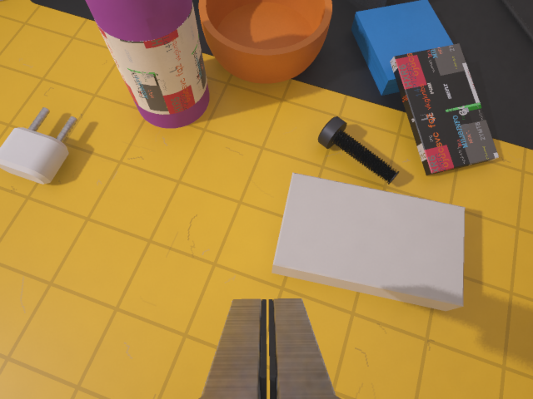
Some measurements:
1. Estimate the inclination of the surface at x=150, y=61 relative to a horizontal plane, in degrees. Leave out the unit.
90
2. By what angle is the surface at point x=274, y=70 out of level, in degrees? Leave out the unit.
84
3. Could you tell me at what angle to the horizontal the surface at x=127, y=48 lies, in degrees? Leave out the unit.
90
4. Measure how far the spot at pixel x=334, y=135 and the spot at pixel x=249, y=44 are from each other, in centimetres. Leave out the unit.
9.4
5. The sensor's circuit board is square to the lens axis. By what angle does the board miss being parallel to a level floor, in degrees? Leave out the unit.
23
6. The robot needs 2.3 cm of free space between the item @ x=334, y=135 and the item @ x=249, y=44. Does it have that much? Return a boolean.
true
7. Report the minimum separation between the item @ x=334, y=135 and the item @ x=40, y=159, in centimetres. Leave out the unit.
14.5
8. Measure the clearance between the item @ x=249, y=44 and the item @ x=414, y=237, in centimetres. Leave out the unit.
7.1
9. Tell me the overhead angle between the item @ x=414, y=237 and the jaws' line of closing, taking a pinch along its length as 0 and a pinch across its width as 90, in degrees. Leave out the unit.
13
